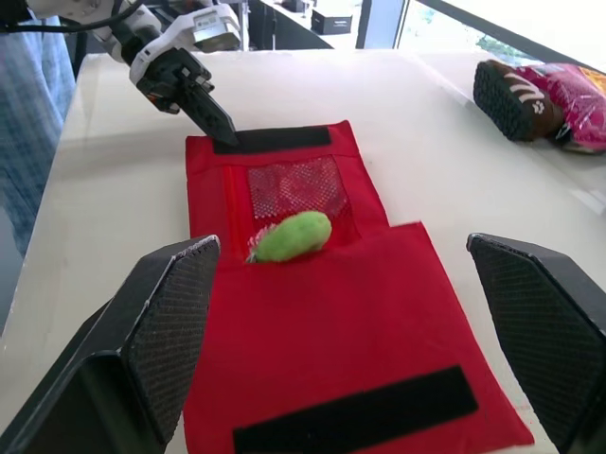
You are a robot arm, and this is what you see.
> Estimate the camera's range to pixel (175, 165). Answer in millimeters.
That's 393 millimeters.
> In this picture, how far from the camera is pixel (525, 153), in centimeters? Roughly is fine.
I'd say 47 centimeters.
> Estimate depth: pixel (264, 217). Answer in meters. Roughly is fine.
Around 0.34 meters.
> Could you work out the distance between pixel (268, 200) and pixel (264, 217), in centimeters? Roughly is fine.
Estimated: 2 centimeters.
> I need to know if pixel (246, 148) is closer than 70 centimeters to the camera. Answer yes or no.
Yes.
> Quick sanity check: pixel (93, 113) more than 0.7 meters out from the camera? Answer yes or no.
No.
